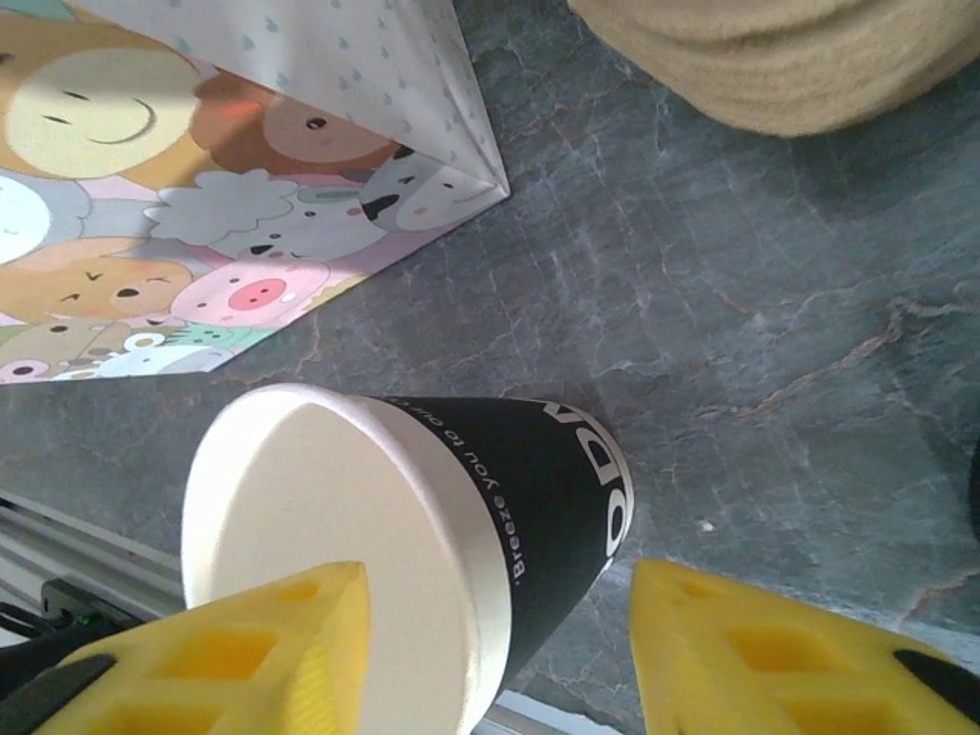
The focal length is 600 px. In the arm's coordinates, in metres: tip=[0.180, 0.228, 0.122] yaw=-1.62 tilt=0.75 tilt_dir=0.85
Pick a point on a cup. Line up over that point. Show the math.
Cup: at (444, 521)
Going straight down, the gripper lands at: (708, 472)
Error right in the picture ≈ -0.014 m
Error up in the picture ≈ 0.007 m, after correcting for the viewing angle (in raw pixels, the point is below the landing spot)
Picture right, in the arm's axes = (cos(yaw), sin(yaw)) = (cos(-1.62), sin(-1.62)) = (-0.049, -0.999)
Picture up, in the arm's axes = (-sin(yaw), cos(yaw)) = (0.999, -0.049)
Move = error right · picture right + error up · picture up = -0.014 · (-0.049, -0.999) + 0.007 · (0.999, -0.049) = (0.008, 0.014) m
Goal = tip + move = (0.180, 0.228) + (0.008, 0.014) = (0.188, 0.242) m
Length of the move = √(0.008² + 0.014²) = 0.016 m
Lined up before the move (within 0.02 m)? 0.016 < 0.02, so yes
